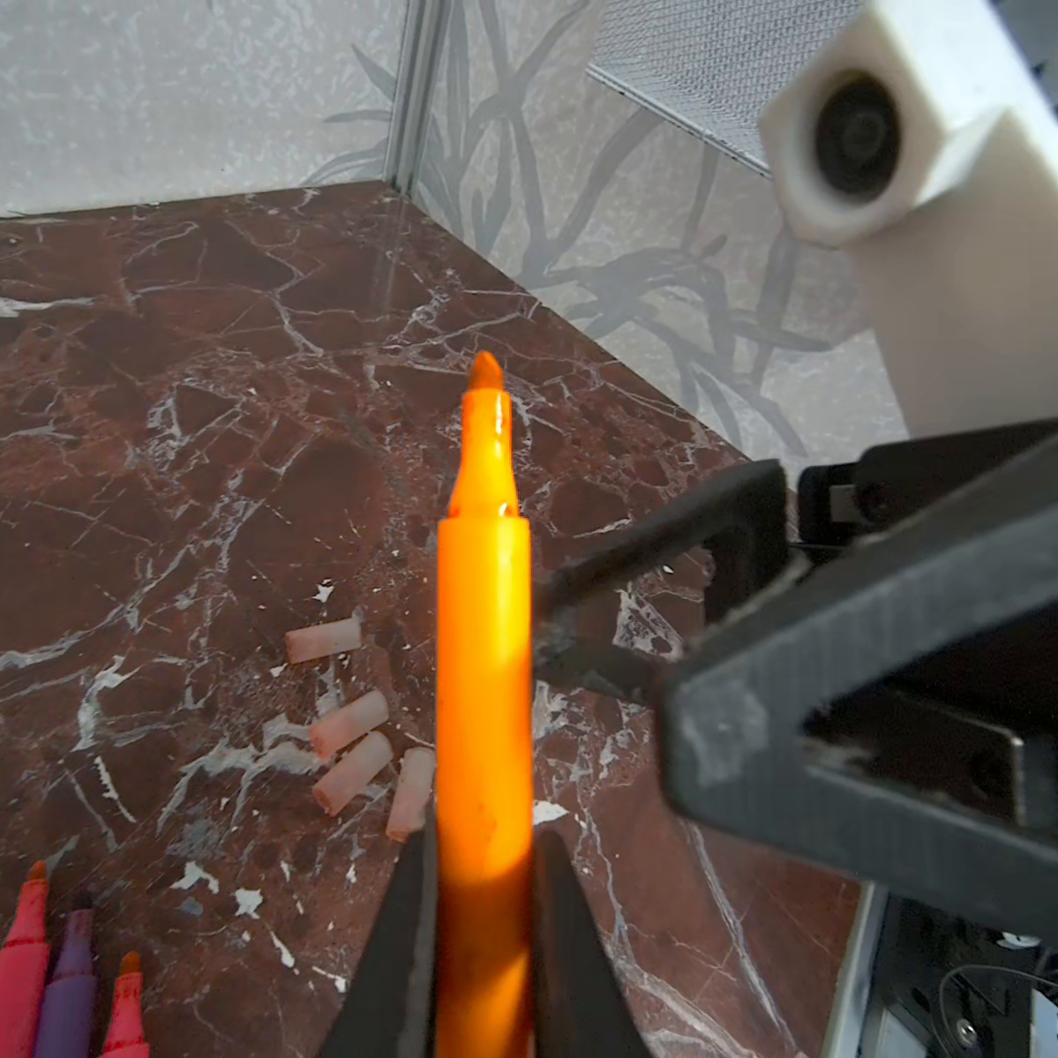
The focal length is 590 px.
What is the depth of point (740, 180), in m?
0.547
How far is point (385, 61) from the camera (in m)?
0.667
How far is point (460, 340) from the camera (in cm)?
54.2
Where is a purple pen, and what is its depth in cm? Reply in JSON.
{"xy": [71, 994], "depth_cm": 19.4}
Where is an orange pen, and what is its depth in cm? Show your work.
Pixel: (483, 854)
Endpoints: (436, 705), (529, 705)
Size in pixels = 529 − 436 = 93 px
True size ≈ 1.4 cm
Depth = focal length × true size ÷ size in pixels = 590 × 1.4 ÷ 93 = 8.9 cm
